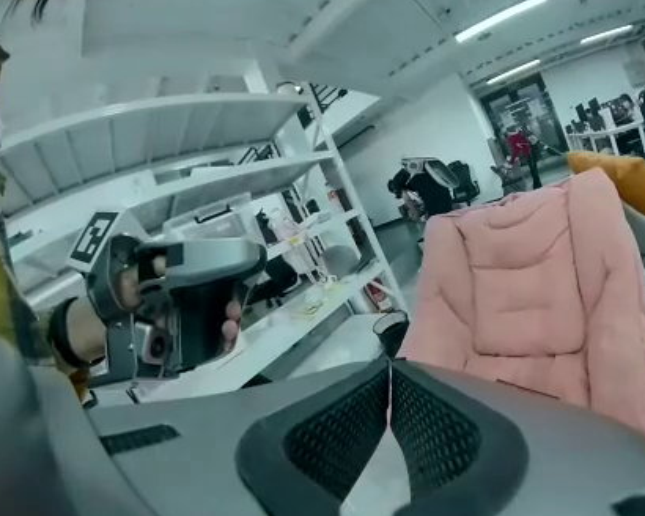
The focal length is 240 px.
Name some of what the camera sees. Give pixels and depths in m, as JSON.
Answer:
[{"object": "armchair", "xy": [543, 288], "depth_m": 0.497}]

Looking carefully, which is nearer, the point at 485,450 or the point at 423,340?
the point at 485,450

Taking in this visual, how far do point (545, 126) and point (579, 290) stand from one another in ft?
18.583

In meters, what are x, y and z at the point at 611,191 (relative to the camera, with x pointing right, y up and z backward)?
(0.700, 0.159, -0.298)

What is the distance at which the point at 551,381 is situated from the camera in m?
0.382

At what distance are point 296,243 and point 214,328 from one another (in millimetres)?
1036

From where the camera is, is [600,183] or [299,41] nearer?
[600,183]

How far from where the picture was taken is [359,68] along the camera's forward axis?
2.797 m

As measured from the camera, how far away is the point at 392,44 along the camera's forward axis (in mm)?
2349

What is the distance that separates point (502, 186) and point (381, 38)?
319.3 cm

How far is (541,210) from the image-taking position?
0.490 meters

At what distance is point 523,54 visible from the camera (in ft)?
8.426

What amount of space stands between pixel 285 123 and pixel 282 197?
0.574 metres

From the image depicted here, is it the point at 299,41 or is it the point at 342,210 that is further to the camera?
the point at 299,41

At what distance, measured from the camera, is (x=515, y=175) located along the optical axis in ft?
10.314

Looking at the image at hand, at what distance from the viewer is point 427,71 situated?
3.066 metres

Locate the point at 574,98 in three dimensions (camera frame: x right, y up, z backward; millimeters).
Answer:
(5057, 3410, -2494)

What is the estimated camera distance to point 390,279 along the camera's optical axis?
5.459ft
